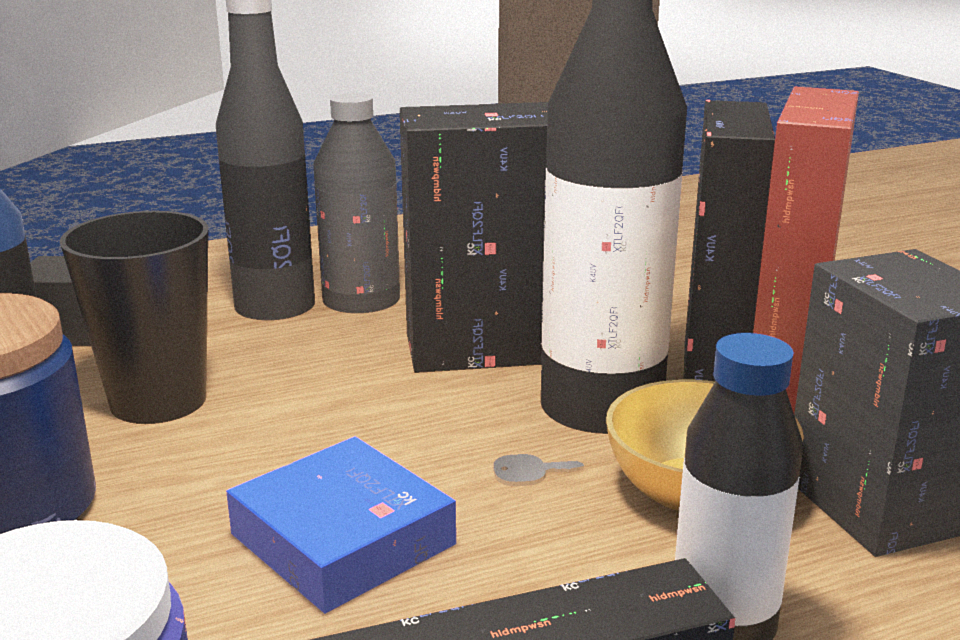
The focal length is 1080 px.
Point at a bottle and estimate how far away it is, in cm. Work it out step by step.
Location: (743, 482)
Endpoints: (682, 478), (796, 493)
Size in pixels = sqrt((796 - 682)^2 + (493 - 478)^2) = 115 px
Actual size ≈ 4.6 cm
Depth = focal length * actual size / size in pixels = 1080 * 4.6 / 115 = 43.2 cm
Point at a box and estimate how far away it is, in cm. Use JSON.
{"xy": [727, 228], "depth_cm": 61.7}
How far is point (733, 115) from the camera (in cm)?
64.1
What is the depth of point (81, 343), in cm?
74.3
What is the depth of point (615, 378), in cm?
62.1
